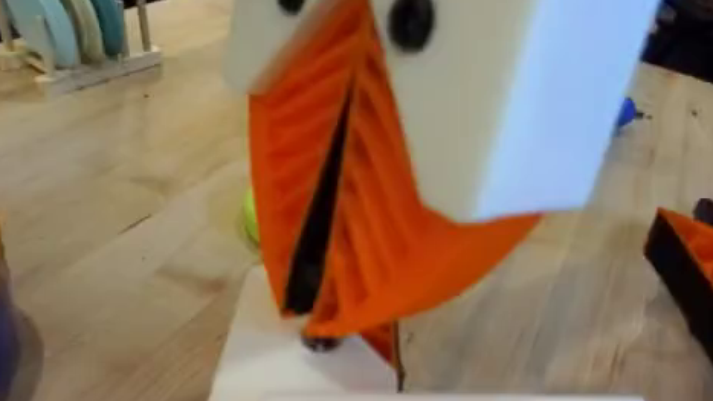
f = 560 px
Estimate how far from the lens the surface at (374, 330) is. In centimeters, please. 11.3 cm
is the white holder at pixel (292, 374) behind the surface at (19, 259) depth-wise no
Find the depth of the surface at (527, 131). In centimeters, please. 9.0 cm
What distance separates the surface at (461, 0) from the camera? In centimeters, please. 9.1 cm
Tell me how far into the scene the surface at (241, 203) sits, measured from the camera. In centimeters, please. 44.2 cm
